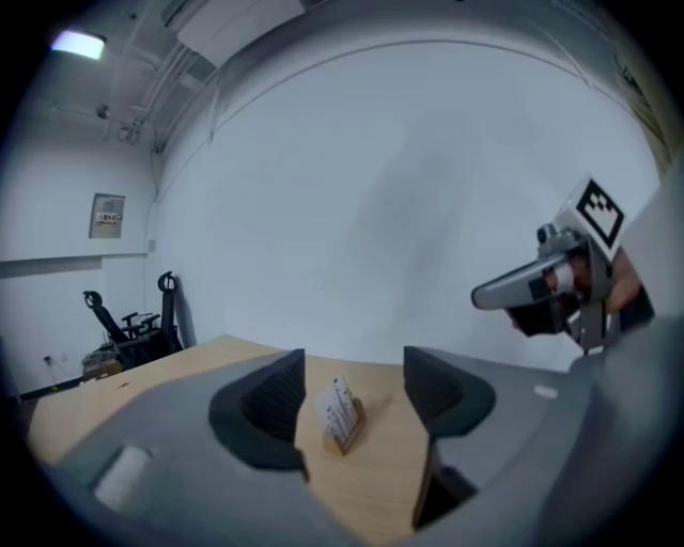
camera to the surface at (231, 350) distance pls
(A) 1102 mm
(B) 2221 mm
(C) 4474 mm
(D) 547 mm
(D)
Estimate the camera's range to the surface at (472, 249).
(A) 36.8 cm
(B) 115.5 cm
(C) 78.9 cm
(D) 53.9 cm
(A)
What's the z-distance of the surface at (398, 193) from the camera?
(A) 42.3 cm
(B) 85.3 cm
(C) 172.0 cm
(A)
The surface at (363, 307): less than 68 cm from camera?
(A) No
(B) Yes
(B)
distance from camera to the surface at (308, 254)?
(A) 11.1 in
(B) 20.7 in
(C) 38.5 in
(B)
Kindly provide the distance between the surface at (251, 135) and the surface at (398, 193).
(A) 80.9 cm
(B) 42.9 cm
(A)
